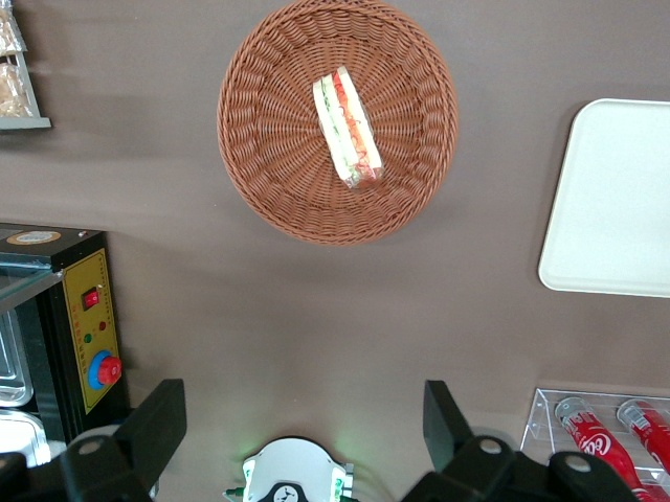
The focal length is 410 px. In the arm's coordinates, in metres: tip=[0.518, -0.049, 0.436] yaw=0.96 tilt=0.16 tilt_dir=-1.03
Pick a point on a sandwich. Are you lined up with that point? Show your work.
Sandwich: at (348, 128)
Spot straight below the gripper: (346, 201)
Error right in the image ≈ 0.006 m
Error up in the image ≈ 0.098 m
Image right, in the arm's axes = (cos(yaw), sin(yaw)) = (cos(0.96), sin(0.96)) = (0.574, 0.819)
Image up, in the arm's axes = (-sin(yaw), cos(yaw)) = (-0.819, 0.574)
Move = error right · image right + error up · image up = 0.006 · (0.574, 0.819) + 0.098 · (-0.819, 0.574) = (-0.077, 0.061) m
Target = tip + move = (0.518, -0.049) + (-0.077, 0.061) = (0.441, 0.012) m
Length of the move = √((-0.077)² + 0.061²) = 0.098 m
Lined up (within 0.02 m)? 0.098 ≥ 0.02, so no
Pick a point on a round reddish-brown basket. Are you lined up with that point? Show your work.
Round reddish-brown basket: at (262, 156)
Spot straight below the gripper: (346, 201)
Error right in the image ≈ -0.115 m
Error up in the image ≈ 0.063 m
Image right, in the arm's axes = (cos(yaw), sin(yaw)) = (cos(0.96), sin(0.96)) = (0.574, 0.819)
Image up, in the arm's axes = (-sin(yaw), cos(yaw)) = (-0.819, 0.574)
Move = error right · image right + error up · image up = -0.115 · (0.574, 0.819) + 0.063 · (-0.819, 0.574) = (-0.118, -0.058) m
Target = tip + move = (0.518, -0.049) + (-0.118, -0.058) = (0.400, -0.107) m
Length of the move = √((-0.118)² + (-0.058)²) = 0.131 m
Lined up (within 0.02 m)? 0.131 ≥ 0.02, so no
